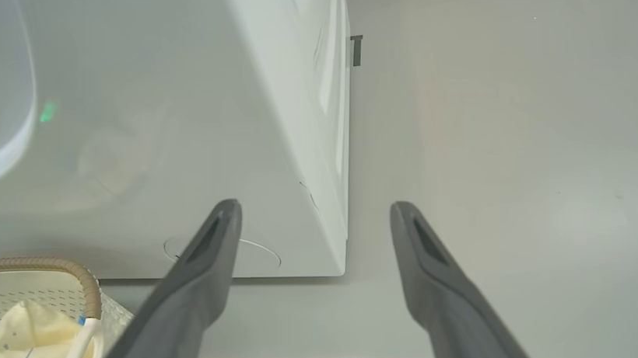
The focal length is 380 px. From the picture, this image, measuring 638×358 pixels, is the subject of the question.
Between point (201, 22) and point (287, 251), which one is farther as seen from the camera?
point (287, 251)

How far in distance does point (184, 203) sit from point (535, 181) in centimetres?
37.2

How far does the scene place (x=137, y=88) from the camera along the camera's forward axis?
17.2 centimetres

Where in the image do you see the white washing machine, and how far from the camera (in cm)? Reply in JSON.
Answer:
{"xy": [152, 53], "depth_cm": 15.7}

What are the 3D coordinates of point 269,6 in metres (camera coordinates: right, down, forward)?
(-0.023, -0.080, 0.174)

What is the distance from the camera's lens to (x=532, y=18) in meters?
0.591

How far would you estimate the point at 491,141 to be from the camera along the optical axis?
1.549 feet

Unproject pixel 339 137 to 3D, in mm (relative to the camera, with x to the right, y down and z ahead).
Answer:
(19, -43, 390)

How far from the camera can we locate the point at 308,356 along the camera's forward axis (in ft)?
1.188

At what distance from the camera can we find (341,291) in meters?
0.393

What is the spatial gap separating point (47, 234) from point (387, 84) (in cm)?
45.5

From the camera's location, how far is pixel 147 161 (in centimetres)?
22.0

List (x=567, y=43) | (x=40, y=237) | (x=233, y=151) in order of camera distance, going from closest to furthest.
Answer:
(x=233, y=151) < (x=40, y=237) < (x=567, y=43)

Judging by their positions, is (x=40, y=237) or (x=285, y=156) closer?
(x=285, y=156)

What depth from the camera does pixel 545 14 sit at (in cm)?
59.0

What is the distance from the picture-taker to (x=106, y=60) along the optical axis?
0.159 m

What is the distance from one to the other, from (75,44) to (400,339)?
33.9cm

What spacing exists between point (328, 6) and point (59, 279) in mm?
343
